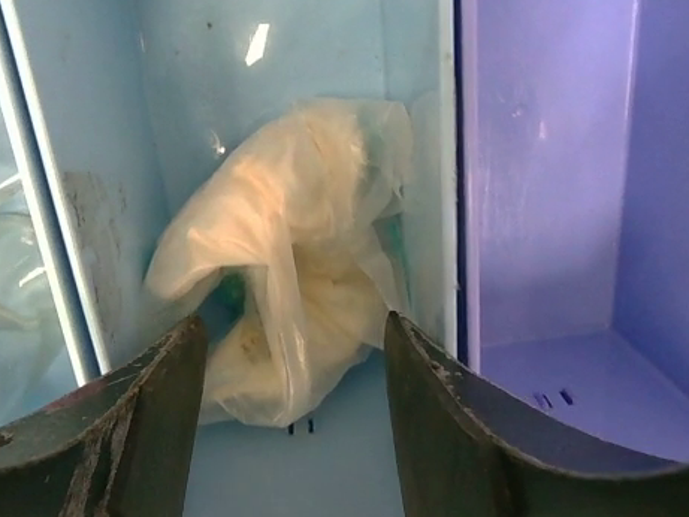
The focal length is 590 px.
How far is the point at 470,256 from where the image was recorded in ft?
0.38

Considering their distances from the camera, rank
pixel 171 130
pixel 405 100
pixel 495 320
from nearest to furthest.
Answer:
pixel 405 100 < pixel 171 130 < pixel 495 320

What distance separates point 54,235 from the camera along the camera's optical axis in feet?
0.35

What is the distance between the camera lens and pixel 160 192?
17.0 cm

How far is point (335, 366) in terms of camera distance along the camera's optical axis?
16.2cm

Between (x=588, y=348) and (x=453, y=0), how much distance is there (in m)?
0.14

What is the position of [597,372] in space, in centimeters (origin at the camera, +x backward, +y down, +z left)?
(-18.7, 3.6, -7.9)

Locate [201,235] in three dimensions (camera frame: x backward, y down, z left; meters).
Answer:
(-0.136, -0.005, 0.034)

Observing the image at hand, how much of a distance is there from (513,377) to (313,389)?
0.226ft

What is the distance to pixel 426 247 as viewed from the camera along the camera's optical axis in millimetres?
133

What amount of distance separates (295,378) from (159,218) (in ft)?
0.20

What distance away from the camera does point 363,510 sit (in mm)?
142

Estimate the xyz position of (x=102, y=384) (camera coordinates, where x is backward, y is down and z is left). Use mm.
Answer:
(-96, 21, 40)

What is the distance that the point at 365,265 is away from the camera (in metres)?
0.16

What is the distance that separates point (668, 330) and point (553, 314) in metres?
0.04

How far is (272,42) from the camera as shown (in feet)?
0.53

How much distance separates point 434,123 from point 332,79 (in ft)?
0.21

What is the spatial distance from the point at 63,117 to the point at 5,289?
0.09m

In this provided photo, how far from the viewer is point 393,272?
0.531 feet

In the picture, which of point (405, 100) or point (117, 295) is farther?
point (405, 100)

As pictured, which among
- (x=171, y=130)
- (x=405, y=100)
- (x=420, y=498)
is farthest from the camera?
(x=171, y=130)

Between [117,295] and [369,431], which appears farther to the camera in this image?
[369,431]

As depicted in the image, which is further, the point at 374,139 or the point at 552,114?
the point at 552,114
